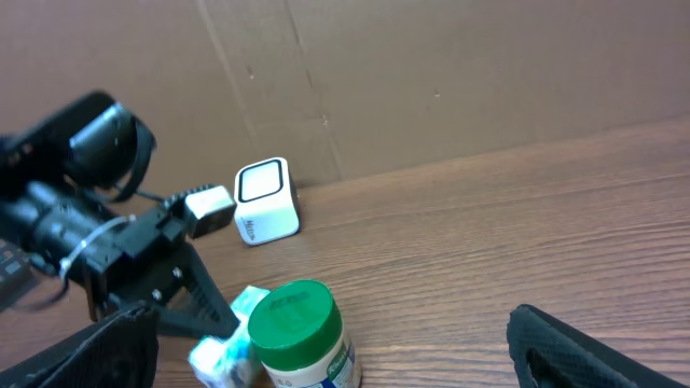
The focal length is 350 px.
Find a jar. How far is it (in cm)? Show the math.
Location: (303, 345)
Edges: (261, 361), (344, 326)
Apparent span = sqrt((344 - 261)^2 + (361 - 326)^2) = 90 px
Real span: about 6.1 cm
Depth = focal length * real span / apparent span = 350 * 6.1 / 90 = 23.7 cm
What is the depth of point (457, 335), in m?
0.294
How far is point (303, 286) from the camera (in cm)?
27.8
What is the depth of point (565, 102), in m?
0.537
